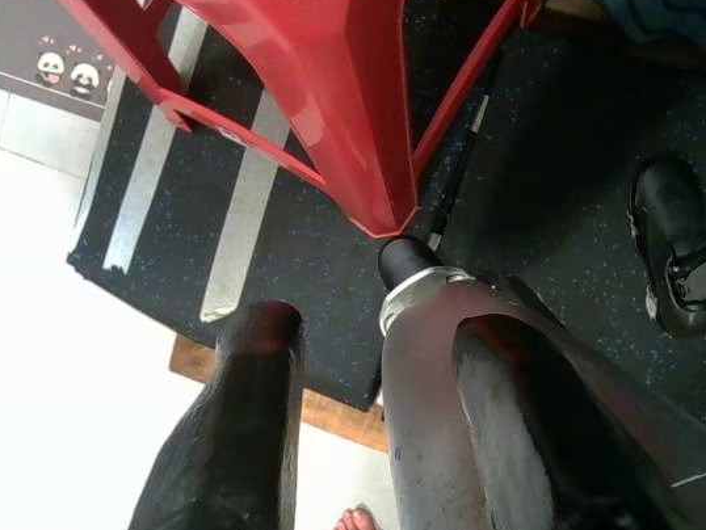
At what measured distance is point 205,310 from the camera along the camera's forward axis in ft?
2.267

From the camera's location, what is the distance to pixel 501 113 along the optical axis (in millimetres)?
631

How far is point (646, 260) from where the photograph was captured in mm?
596

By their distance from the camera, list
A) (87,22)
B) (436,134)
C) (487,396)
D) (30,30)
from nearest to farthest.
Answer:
(487,396) < (87,22) < (436,134) < (30,30)

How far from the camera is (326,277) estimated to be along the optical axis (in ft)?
2.189

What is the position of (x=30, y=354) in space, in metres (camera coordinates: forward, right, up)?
(0.831, -0.520, -0.145)

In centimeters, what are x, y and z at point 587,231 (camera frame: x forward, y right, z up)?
(62.8, 27.2, 3.9)

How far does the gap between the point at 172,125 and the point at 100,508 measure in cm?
61.8

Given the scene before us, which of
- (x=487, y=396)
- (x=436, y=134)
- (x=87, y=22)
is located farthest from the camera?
(x=436, y=134)

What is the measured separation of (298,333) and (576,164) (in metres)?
0.610

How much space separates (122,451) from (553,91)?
2.591 feet

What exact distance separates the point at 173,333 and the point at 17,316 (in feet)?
0.936

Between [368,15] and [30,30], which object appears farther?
[30,30]

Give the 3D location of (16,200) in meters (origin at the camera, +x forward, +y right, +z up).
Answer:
(0.802, -0.521, 0.101)

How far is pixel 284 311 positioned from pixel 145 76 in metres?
0.505

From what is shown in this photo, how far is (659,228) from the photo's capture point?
0.590 metres

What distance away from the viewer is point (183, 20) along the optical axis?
0.672m

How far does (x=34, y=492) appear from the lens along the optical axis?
0.854m

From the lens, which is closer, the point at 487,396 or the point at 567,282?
the point at 487,396

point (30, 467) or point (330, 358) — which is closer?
point (330, 358)

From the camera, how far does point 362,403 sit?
67.1 cm

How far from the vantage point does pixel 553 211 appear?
632 millimetres

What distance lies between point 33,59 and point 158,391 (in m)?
0.520
